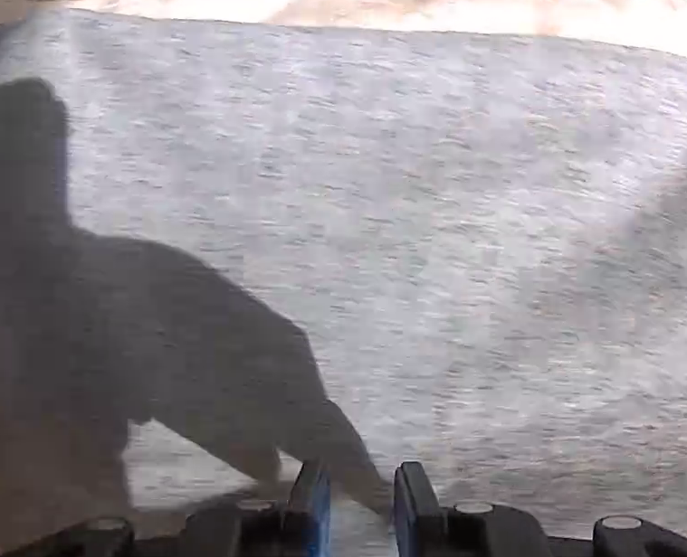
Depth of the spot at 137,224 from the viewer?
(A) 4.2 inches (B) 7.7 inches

B

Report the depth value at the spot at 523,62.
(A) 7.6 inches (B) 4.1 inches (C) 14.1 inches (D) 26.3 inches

A

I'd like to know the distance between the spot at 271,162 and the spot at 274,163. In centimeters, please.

0.1 centimeters

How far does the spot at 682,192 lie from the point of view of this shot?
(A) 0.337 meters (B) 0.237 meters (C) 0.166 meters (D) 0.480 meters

C

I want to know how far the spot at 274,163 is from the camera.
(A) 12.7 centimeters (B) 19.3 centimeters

B

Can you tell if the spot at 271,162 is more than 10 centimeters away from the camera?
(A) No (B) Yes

B

